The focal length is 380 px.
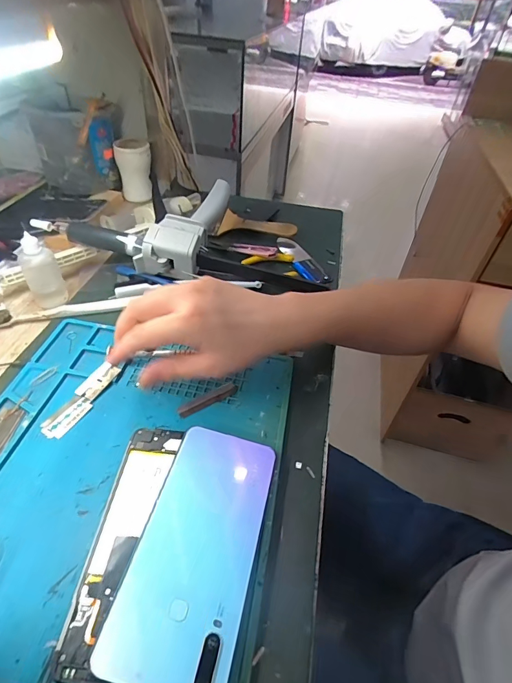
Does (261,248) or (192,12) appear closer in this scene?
(261,248)

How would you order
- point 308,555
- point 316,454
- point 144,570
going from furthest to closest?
point 316,454, point 308,555, point 144,570

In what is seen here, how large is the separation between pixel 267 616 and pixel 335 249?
431 mm

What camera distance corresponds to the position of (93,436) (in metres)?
0.306

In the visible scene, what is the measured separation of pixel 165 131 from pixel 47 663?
22.74 inches

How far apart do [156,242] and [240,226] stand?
16.7 centimetres

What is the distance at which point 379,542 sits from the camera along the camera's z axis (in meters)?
0.507

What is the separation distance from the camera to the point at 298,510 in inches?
10.82

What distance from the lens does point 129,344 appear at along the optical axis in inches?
11.55

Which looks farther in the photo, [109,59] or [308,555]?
[109,59]

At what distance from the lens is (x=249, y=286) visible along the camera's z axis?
0.453m

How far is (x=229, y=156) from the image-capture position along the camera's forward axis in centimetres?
111.0

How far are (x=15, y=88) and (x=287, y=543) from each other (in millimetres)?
681

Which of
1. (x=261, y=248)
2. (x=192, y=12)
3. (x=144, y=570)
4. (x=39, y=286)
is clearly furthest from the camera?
(x=192, y=12)

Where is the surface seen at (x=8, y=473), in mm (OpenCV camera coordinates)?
(-184, 98, 279)

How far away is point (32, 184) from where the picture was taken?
0.572 m

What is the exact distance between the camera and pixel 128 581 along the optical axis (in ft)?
0.727

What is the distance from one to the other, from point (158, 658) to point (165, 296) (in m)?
0.225

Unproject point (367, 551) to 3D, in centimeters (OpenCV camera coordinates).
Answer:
(15.0, 28.2, 50.5)

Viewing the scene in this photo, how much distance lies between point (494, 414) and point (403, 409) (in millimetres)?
217

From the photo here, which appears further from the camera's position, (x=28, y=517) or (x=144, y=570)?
(x=28, y=517)

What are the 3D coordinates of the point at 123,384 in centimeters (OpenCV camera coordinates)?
(-12.2, 3.9, 34.4)

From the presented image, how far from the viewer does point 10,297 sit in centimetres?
42.6
